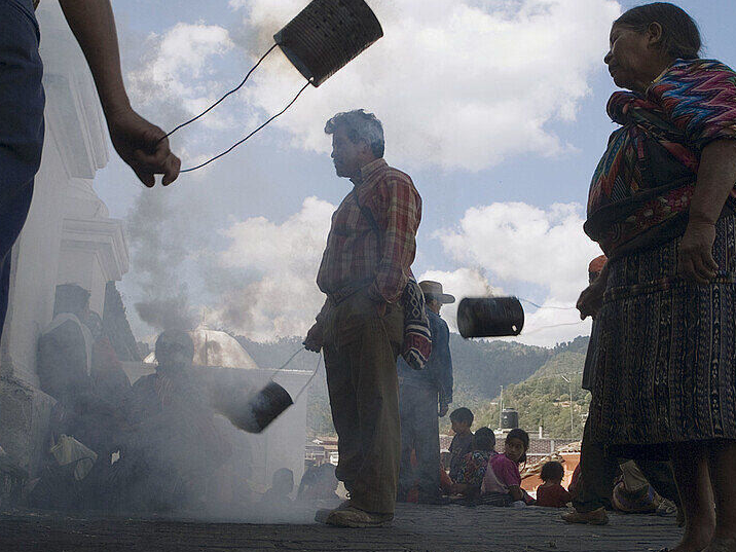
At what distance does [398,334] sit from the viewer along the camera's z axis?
4.21 metres

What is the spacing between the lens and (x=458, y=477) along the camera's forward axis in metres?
8.25

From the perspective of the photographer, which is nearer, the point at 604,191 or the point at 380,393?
the point at 604,191

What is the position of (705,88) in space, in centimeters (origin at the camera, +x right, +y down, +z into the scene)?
(104, -57, 242)

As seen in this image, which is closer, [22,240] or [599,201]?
[599,201]

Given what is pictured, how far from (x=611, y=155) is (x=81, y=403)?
5436mm

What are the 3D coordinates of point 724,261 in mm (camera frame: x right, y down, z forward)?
(1088, -44, 2378)

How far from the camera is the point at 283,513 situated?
216 inches

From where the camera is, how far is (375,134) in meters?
4.53

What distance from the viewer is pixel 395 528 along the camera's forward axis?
3.90m

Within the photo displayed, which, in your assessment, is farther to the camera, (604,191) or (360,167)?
(360,167)

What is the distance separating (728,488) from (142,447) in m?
4.46

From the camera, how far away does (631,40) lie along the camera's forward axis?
2732 mm

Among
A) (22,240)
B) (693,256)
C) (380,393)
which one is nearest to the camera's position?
(693,256)

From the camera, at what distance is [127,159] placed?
1800 mm

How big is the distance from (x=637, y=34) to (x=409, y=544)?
2104 mm

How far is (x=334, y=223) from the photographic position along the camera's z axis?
4.45 m

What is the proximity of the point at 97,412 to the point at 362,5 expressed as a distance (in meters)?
4.20

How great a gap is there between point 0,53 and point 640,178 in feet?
6.32

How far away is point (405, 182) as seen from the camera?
14.2ft

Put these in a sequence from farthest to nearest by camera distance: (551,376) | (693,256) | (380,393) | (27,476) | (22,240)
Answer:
(551,376) → (22,240) → (27,476) → (380,393) → (693,256)

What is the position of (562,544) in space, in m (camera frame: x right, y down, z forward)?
(0.84, 1.15, 3.32)

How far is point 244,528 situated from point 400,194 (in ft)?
6.16
